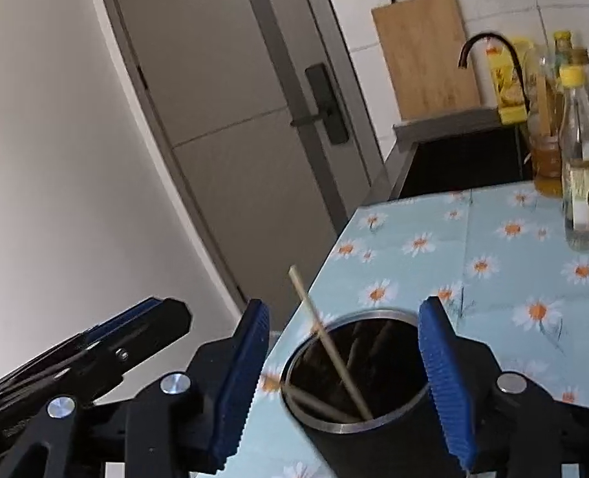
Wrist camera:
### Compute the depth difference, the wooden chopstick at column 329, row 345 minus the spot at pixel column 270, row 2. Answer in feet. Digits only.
-2.9

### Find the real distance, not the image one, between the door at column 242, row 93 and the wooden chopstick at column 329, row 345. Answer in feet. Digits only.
4.2

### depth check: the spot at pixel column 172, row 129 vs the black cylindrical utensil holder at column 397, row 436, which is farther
spot at pixel column 172, row 129

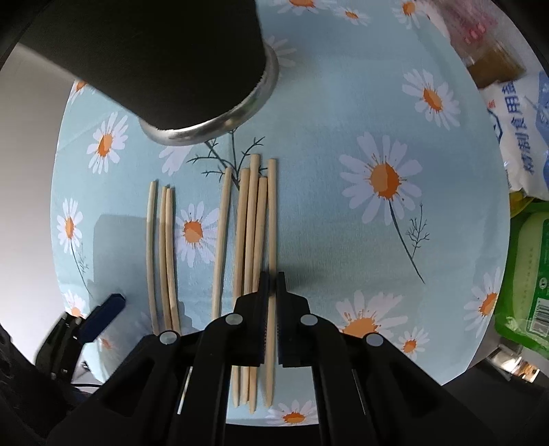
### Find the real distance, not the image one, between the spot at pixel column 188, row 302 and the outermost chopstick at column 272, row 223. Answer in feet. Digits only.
0.3

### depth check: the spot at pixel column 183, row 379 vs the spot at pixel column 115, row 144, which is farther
spot at pixel column 115, row 144

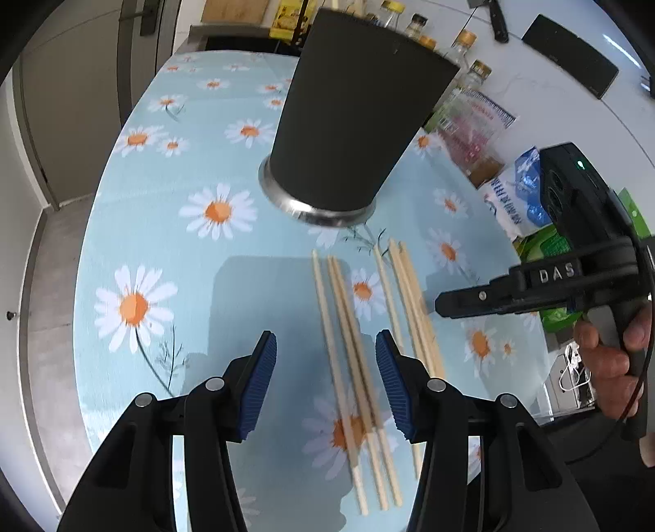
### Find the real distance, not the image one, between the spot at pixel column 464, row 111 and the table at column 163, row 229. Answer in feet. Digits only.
1.4

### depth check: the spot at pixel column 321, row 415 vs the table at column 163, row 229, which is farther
table at column 163, row 229

